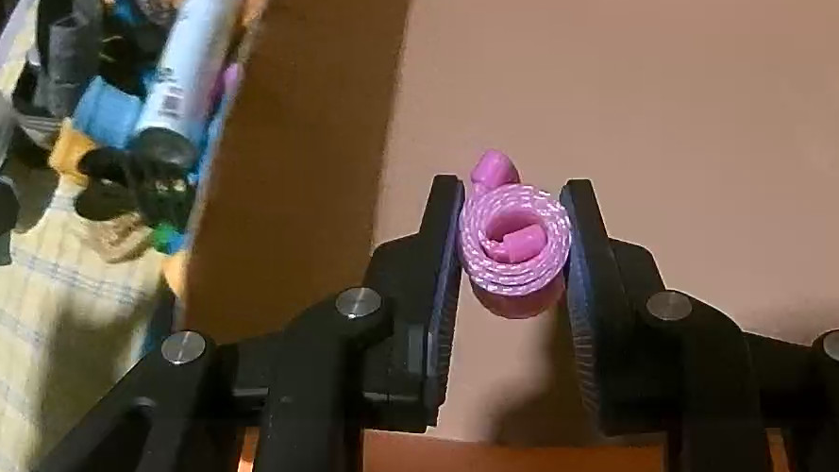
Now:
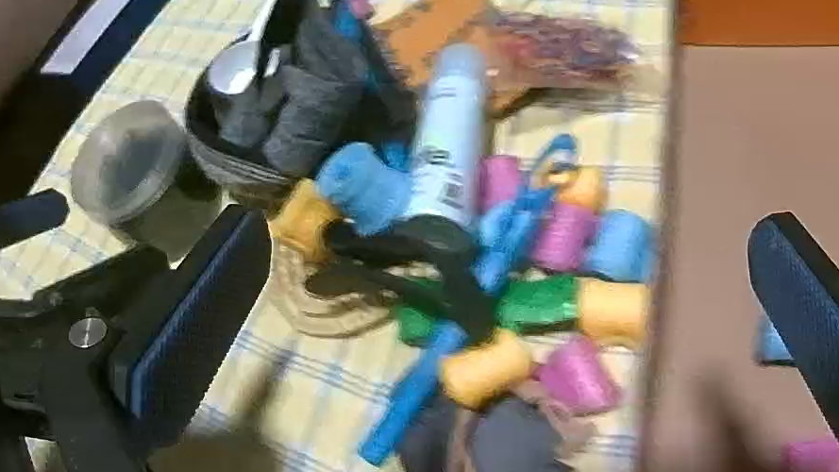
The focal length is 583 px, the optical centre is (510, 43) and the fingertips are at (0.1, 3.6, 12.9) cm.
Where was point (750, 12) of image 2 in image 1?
out of view
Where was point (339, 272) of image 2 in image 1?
[98, 194]
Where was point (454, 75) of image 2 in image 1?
out of view
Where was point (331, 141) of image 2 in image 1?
[83, 81]
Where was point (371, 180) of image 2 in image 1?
[99, 106]
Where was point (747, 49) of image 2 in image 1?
out of view
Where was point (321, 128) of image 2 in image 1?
[70, 72]
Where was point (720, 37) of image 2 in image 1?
out of view
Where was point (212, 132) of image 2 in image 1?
[26, 102]
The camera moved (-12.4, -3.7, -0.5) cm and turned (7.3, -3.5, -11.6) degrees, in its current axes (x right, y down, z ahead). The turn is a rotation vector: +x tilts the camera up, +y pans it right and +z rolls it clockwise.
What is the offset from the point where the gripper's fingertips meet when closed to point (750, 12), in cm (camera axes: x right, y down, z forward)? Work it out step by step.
Match in image 1: out of view, so can't triangulate
Estimated depth ≈ 32.4 cm
Right of the camera ≈ 14.3 cm
Down from the camera ≈ -1.8 cm
From the fingertips = (right, down, depth) - fingertips = (14.3, -1.8, 32.4) - (0.1, 3.6, 12.9) = (14.2, -5.4, 19.5) cm
Would closing now pinch that exact spot? no
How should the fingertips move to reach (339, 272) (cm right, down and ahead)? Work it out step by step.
Match in image 1: (98, 194)
Lens distortion: too large to triangulate
Estimated depth ≈ 22.4 cm
Right of the camera ≈ -7.2 cm
Down from the camera ≈ 9.6 cm
From the fingertips = (right, down, depth) - fingertips = (-7.2, 9.6, 22.4) - (0.1, 3.6, 12.9) = (-7.3, 6.0, 9.5) cm
Would closing now pinch that exact spot? no
